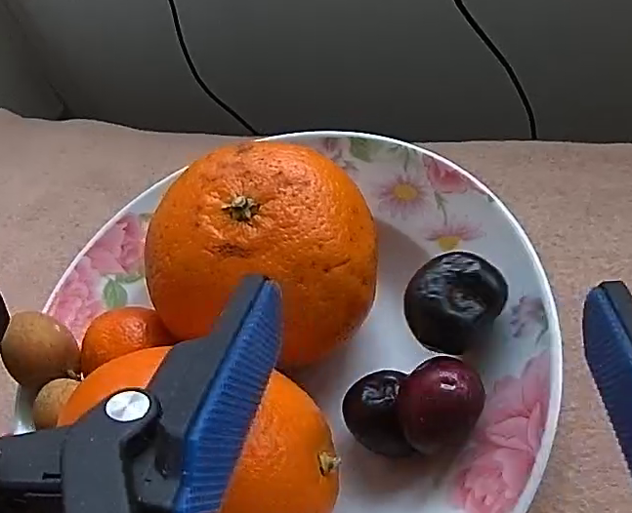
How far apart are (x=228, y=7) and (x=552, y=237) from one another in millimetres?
296

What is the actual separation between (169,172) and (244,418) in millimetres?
206

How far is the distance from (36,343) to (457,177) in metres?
0.14

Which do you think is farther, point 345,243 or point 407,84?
point 407,84

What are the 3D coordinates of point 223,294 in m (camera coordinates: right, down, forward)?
(-0.025, 0.010, 0.158)

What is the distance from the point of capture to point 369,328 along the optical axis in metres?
0.19

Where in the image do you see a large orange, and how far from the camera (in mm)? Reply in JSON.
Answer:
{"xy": [278, 233], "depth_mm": 160}

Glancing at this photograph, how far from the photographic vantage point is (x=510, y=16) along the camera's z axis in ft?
1.03

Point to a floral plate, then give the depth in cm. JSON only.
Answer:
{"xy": [524, 366], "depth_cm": 14.4}

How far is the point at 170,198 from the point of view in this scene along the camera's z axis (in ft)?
0.58

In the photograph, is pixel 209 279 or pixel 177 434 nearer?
pixel 177 434

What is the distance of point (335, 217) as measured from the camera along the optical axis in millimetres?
165

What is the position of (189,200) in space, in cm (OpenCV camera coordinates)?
(-3.6, -1.5, 17.0)

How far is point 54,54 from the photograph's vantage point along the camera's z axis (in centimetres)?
55.3

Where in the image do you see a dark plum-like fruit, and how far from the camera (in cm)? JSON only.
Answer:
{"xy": [456, 301], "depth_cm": 15.5}

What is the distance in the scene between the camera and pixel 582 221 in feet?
0.63

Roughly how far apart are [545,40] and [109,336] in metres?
0.28

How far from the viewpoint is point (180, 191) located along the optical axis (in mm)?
176

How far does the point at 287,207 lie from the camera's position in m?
0.16

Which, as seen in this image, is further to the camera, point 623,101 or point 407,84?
point 407,84
